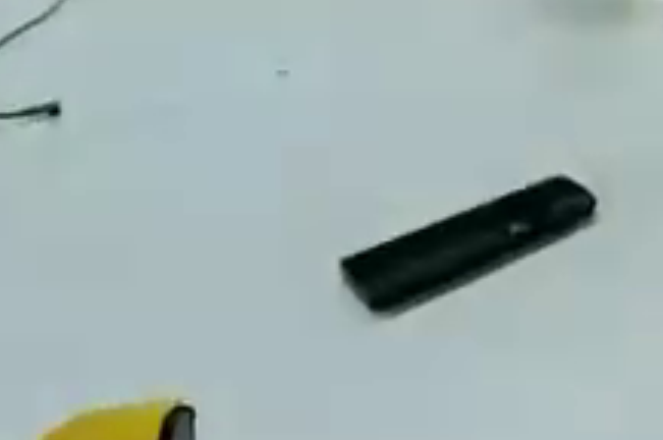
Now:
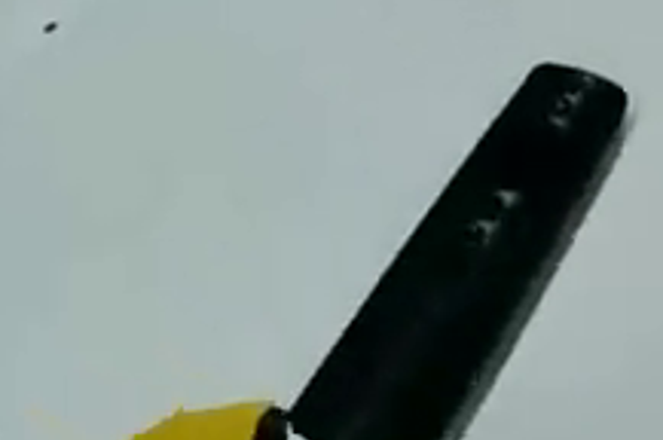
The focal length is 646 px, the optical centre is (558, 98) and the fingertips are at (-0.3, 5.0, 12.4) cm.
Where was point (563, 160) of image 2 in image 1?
[546, 220]
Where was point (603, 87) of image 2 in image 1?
[590, 201]
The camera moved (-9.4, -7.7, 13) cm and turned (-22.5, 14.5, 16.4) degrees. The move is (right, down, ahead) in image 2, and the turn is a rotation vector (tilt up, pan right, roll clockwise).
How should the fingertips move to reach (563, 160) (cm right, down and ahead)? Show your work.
In image 1: (546, 220)
Lens distortion: small
Without the rotation = (546, 220) rotated by (22.5, -14.5, -16.4) degrees = (377, -12)
Disparity in x = 377 - 563 = -186 px
Pixels from centre = 377 - 558 = -181 px
Depth = (focal length * move right - pixels from centre * move ahead) / disparity = (646 * (-9.4) - (-181) * 13) / (-186) = (-6072.4 - (-2353)) / (-186) = -3719.4 / (-186) = 20.0 cm
Right of the camera = (x - centre x) * depth / focal length = (563 - 558) * 20.0 / 646 = 0.2 cm
Down from the camera = (y - centre y) * depth / focal length = (160 - 98) * 20.0 / 646 = 1.9 cm
Offset = (right, down, depth) - fingertips = (0.2, 1.9, 20.0) - (-0.3, 5.0, 12.4) = (0.5, -3.1, 7.6) cm
Would closing now pinch that exact spot? no
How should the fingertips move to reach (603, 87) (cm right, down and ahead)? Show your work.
In image 1: (590, 201)
Lens distortion: small
Without the rotation = (590, 201) rotated by (22.5, -14.5, -16.4) degrees = (415, -44)
Disparity in x = 415 - 603 = -188 px
Pixels from centre = 415 - 558 = -143 px
Depth = (focal length * move right - pixels from centre * move ahead) / disparity = (646 * (-9.4) - (-143) * 13) / (-188) = (-6072.4 - (-1859)) / (-188) = -4213.4 / (-188) = 22.4 cm
Right of the camera = (x - centre x) * depth / focal length = (603 - 558) * 22.4 / 646 = 1.6 cm
Down from the camera = (y - centre y) * depth / focal length = (87 - 98) * 22.4 / 646 = -0.4 cm
Offset = (right, down, depth) - fingertips = (1.6, -0.4, 22.4) - (-0.3, 5.0, 12.4) = (1.9, -5.4, 10.0) cm
Would closing now pinch that exact spot? no
